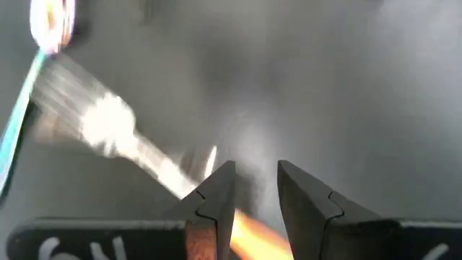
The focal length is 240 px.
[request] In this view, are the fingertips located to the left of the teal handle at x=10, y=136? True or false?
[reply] false
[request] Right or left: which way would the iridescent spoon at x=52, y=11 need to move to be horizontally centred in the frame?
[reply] right
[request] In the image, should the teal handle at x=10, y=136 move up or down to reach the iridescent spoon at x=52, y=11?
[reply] up
